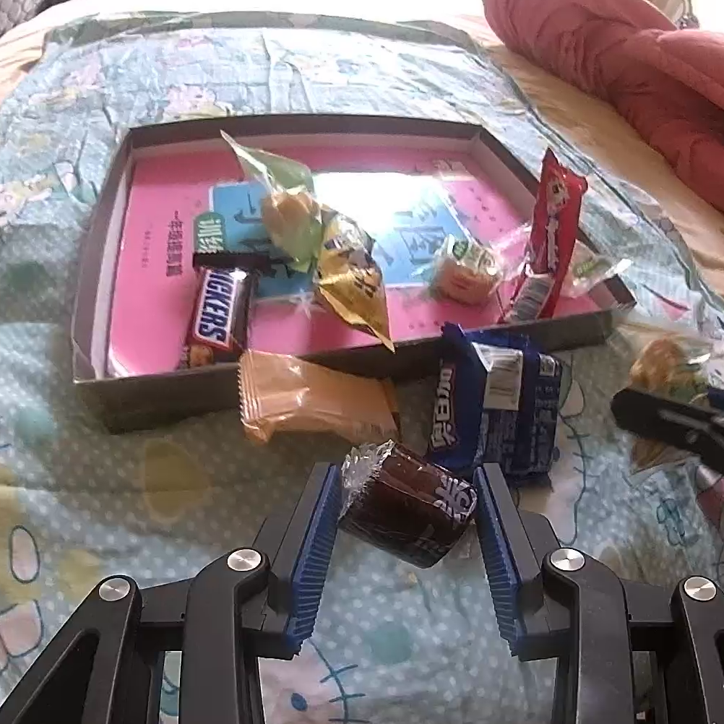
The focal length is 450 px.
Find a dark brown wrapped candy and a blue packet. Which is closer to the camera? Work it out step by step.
Dark brown wrapped candy: at (410, 504), depth ≈ 10.4 cm
Blue packet: at (496, 414), depth ≈ 18.0 cm
Comparison: 10.4 < 18.0
Closer to the camera: dark brown wrapped candy
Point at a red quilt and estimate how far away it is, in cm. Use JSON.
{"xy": [709, 110], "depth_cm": 55.0}
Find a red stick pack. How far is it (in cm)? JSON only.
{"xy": [554, 242], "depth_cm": 22.9}
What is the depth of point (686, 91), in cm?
55.4
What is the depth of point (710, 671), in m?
0.044
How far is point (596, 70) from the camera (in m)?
0.652
